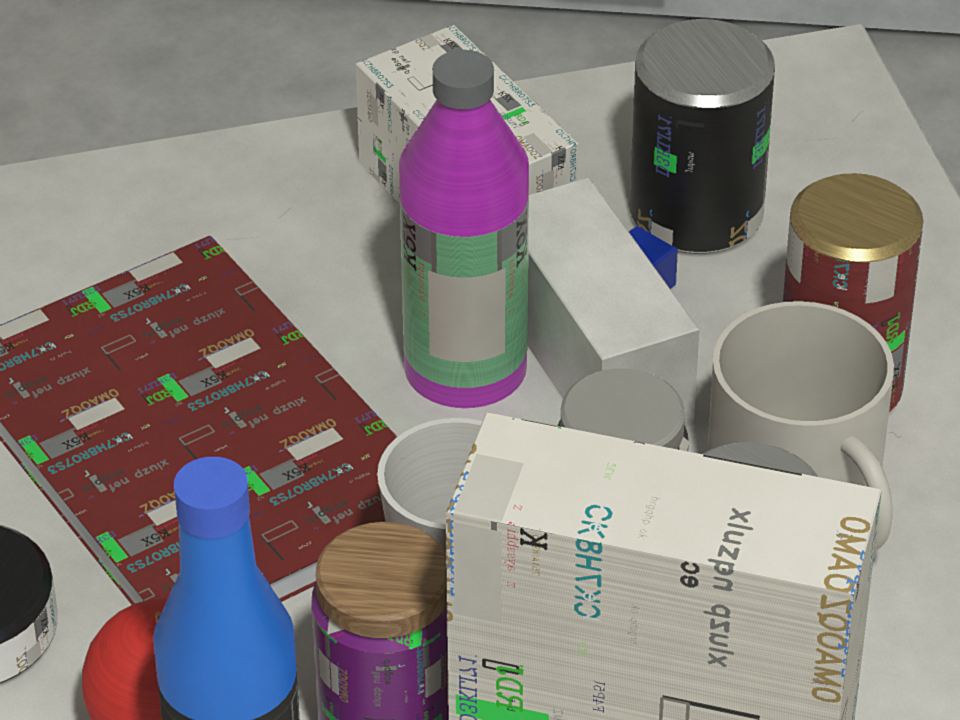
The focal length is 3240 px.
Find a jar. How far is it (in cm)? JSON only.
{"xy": [381, 625], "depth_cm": 142.0}
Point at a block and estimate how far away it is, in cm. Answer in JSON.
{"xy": [601, 297], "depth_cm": 164.2}
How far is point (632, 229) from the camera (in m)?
1.738
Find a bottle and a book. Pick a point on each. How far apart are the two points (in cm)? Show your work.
Bottle: at (464, 242), depth ~ 160.1 cm
Book: at (177, 400), depth ~ 166.0 cm
Difference in the image plane ~ 16.7 cm
Depth difference = 166.0 - 160.1 = 5.9 cm
Total distance = sqrt(difference in the image plane**2 + depth difference**2) = sqrt(16.7**2 + 5.9**2) = 17.7 cm
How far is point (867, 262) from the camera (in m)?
1.586
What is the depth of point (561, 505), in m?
1.320
